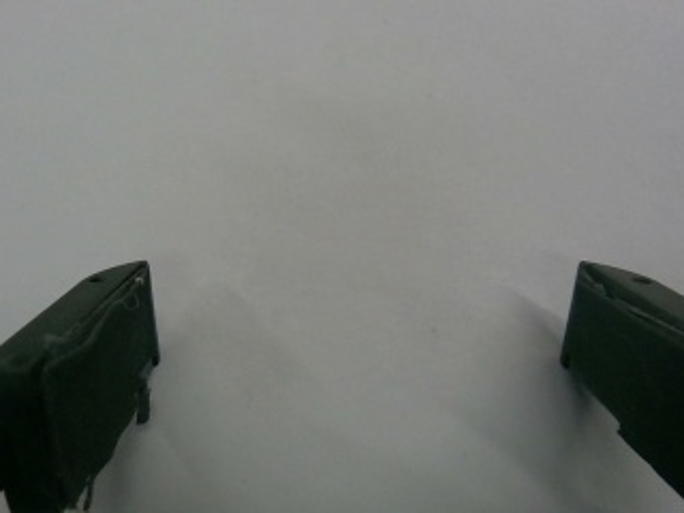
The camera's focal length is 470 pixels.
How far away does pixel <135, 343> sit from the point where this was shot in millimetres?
79 millimeters
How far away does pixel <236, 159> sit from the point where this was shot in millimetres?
127 millimeters
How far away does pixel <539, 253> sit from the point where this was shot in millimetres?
117 millimeters
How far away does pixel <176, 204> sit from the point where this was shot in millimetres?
119 millimeters
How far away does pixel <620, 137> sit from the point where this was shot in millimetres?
136 millimeters
